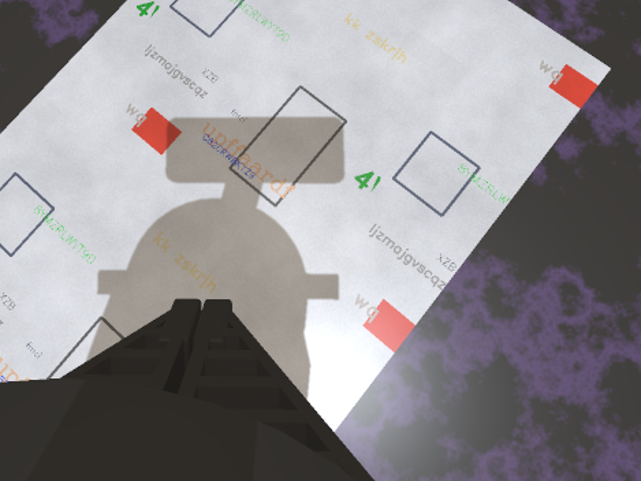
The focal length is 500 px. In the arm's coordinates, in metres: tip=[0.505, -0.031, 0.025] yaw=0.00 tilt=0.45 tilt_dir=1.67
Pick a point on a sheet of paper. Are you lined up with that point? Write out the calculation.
Sheet of paper: pixel (253, 152)
Spot straight below the gripper: (249, 297)
Error right in the image: about 0.001 m
Error up in the image: about 0.067 m
Image right, in the arm's axes = (cos(yaw), sin(yaw)) = (cos(0.00), sin(0.00)) = (1.000, 0.000)
Image up, in the arm's axes = (-sin(yaw), cos(yaw)) = (0.000, 1.000)
Move = error right * image right + error up * image up = 0.001 * (1.000, 0.000) + 0.067 * (0.000, 1.000) = (0.001, 0.067) m
New position = tip + move = (0.505, -0.031) + (0.001, 0.067) = (0.506, 0.036) m
Length of the move = sqrt(0.001^2 + 0.067^2) = 0.067 m
Lined up (within 0.02 m)? 0.067 >= 0.02, so no
